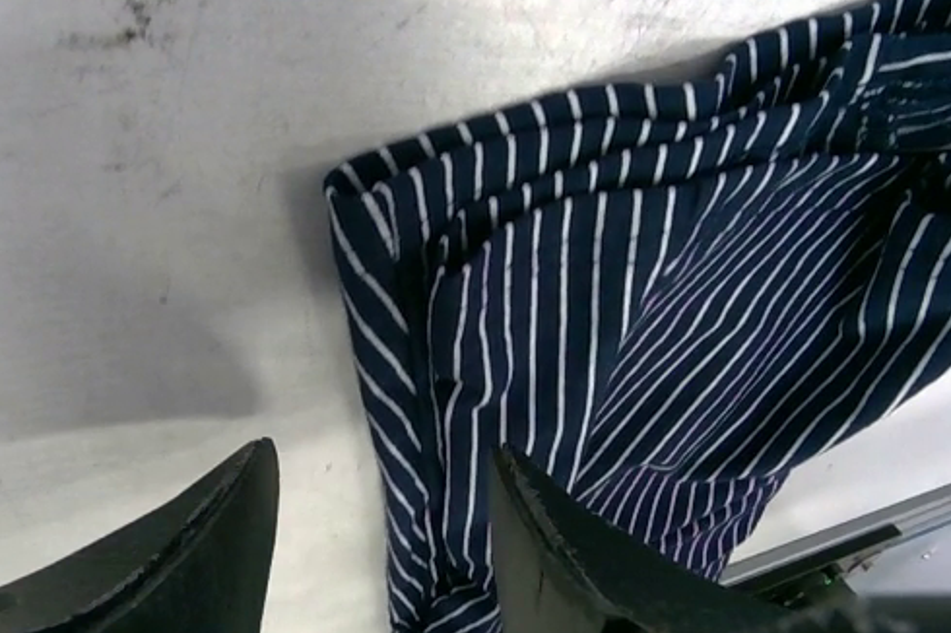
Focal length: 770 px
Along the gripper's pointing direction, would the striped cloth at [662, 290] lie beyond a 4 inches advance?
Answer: no
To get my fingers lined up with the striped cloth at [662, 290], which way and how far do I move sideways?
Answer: right by 2.4 inches
